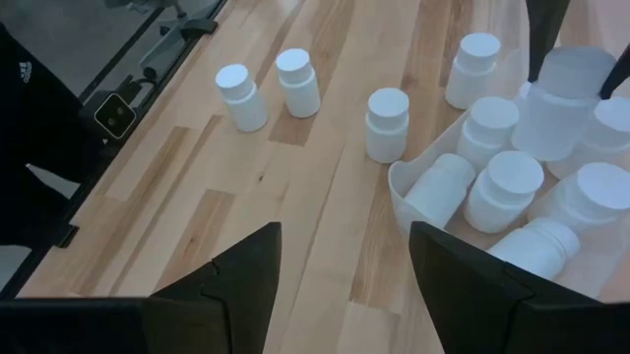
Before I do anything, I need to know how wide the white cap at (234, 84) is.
Probably around 3.2 cm.
